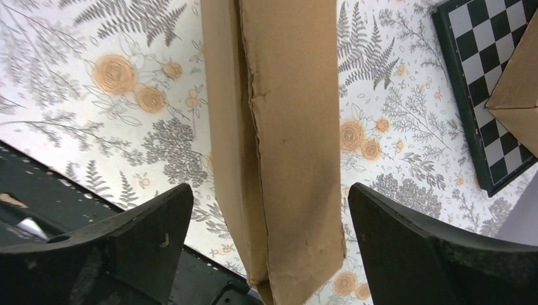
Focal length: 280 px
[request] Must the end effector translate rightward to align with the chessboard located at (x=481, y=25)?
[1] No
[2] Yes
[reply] [2]
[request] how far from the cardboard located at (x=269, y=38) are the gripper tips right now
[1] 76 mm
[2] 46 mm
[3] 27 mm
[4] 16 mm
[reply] [1]
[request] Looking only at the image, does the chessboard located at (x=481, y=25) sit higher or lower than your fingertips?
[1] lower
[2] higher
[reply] [2]
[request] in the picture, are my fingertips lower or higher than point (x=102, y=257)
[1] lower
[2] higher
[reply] [2]
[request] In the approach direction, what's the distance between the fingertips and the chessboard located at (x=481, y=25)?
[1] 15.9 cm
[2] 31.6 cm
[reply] [2]
